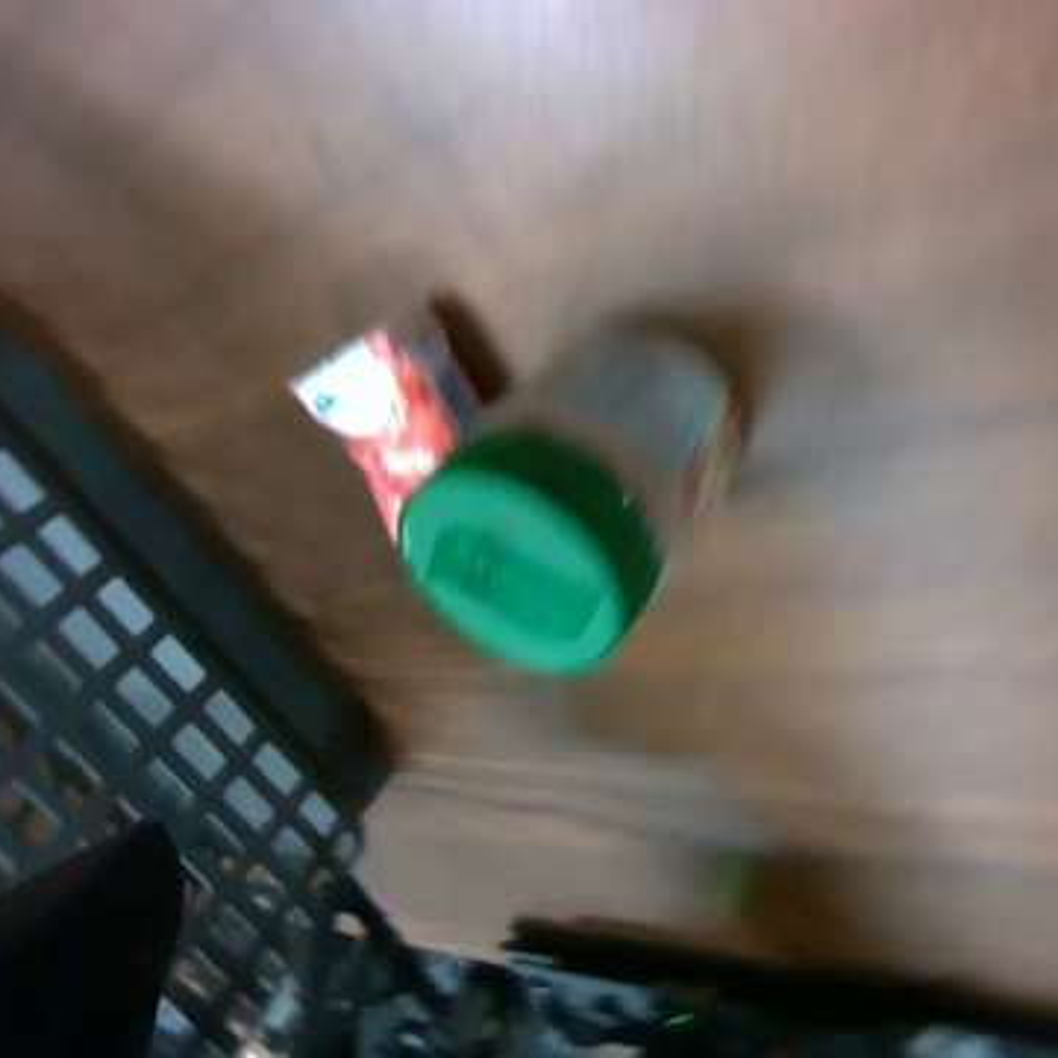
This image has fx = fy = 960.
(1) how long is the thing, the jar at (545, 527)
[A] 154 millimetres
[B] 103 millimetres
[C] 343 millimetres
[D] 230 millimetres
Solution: [B] 103 millimetres
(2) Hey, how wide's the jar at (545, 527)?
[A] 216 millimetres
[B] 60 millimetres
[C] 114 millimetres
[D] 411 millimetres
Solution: [B] 60 millimetres
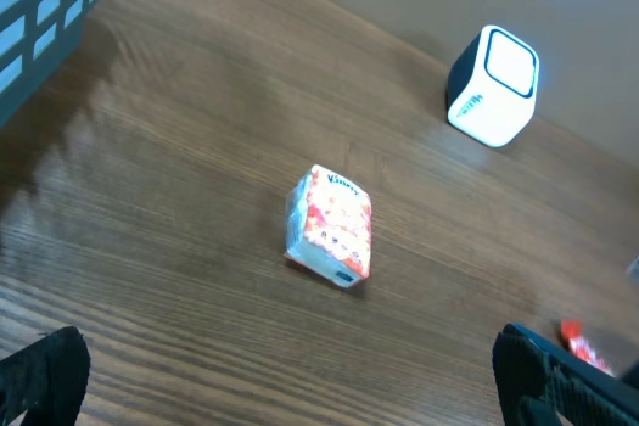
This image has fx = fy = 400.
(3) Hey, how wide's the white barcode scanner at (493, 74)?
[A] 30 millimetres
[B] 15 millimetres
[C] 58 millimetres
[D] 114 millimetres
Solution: [D] 114 millimetres
